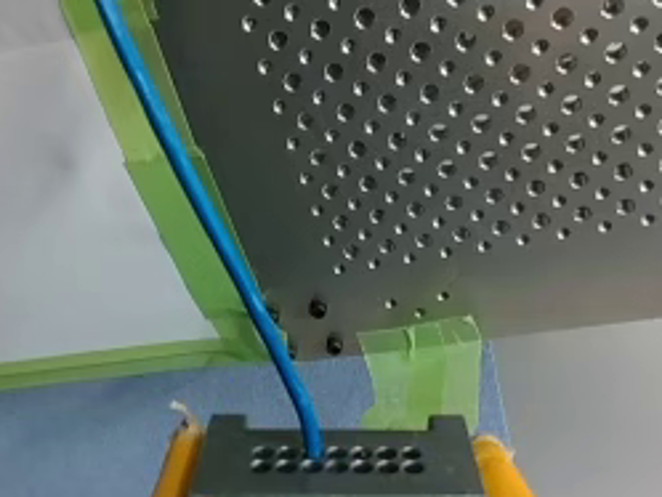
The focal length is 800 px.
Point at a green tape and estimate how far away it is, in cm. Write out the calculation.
Position in the image: (424, 357)
Edges: (370, 373), (479, 373)
Size in the image = 479 - 370 = 109 px
Physical size ≈ 6.9 cm
Depth = focal length * physical size / size in the image = 800 * 6.9 / 109 = 50.6 cm
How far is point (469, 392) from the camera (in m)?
0.46
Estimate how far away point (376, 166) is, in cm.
39.9
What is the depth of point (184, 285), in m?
0.47
